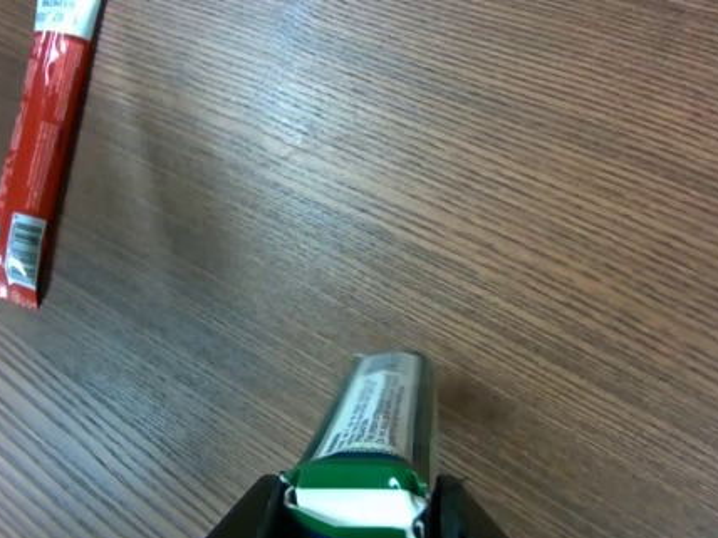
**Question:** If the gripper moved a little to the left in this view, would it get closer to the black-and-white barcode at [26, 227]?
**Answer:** Yes

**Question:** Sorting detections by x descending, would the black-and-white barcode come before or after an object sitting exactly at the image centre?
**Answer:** After

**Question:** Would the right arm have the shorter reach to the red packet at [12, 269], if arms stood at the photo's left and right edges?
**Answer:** No

